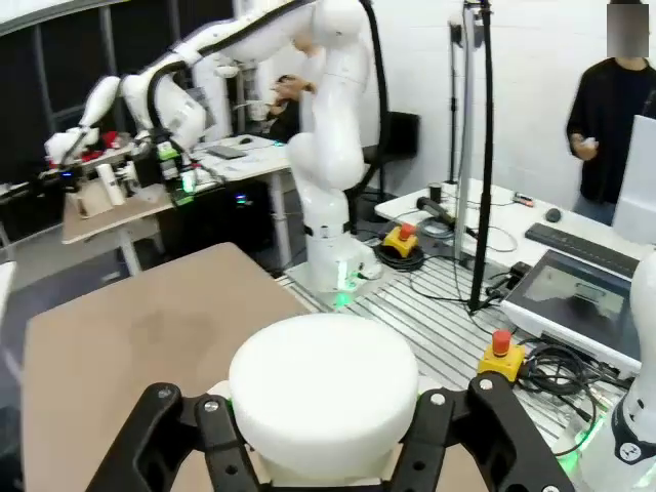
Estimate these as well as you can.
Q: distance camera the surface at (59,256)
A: 3.08 metres
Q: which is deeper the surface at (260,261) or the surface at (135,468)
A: The surface at (260,261)
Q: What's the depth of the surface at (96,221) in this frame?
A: 1.56 metres
